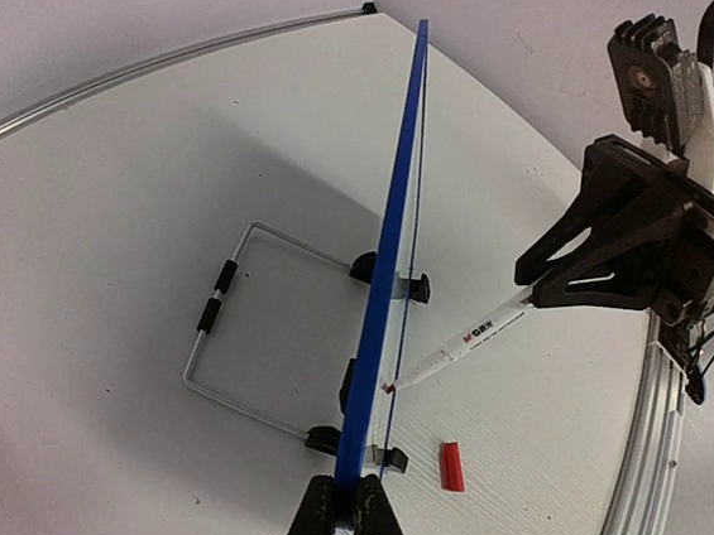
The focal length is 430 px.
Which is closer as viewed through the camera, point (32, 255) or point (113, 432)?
point (113, 432)

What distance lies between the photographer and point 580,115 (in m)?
0.681

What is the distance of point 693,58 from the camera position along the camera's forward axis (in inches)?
4.70

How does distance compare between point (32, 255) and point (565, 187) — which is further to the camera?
point (565, 187)

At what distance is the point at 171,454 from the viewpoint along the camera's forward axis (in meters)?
0.250

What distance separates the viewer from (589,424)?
405 mm

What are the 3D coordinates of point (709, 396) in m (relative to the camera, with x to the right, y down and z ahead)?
(0.591, 0.214, 0.530)

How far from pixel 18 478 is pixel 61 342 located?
0.104m

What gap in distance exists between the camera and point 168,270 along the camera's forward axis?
0.320 m

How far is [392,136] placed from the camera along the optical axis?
52.4 cm

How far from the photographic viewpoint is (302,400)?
30.8cm

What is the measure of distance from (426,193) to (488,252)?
99mm

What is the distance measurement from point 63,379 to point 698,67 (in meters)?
0.395

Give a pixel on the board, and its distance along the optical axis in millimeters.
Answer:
[451,466], 317 millimeters

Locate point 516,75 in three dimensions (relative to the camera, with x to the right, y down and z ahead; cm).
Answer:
(30.0, -36.1, 71.6)

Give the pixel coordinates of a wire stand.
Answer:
[210,314]

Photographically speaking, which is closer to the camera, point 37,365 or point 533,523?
point 37,365

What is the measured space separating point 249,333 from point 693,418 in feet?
2.078

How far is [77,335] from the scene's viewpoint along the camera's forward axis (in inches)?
10.39
